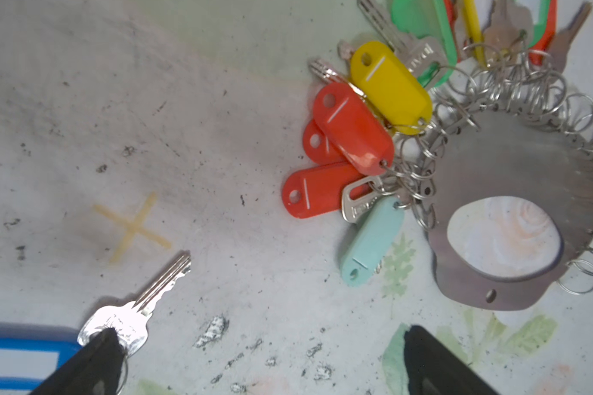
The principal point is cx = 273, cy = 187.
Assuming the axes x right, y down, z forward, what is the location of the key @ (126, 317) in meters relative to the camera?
[-0.059, 0.055, 0.124]
